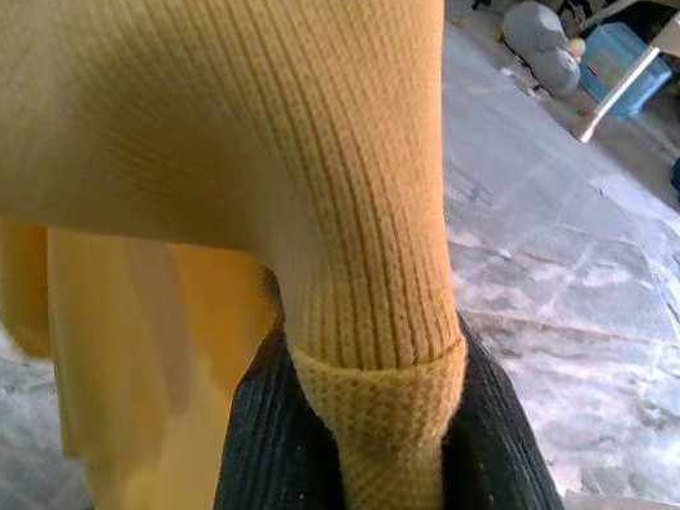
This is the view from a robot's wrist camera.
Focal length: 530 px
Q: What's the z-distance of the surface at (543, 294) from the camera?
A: 122.9 centimeters
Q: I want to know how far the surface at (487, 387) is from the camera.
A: 6.7 centimeters
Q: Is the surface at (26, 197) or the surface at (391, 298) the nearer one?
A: the surface at (391, 298)
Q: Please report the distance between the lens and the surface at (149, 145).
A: 6.6 centimeters
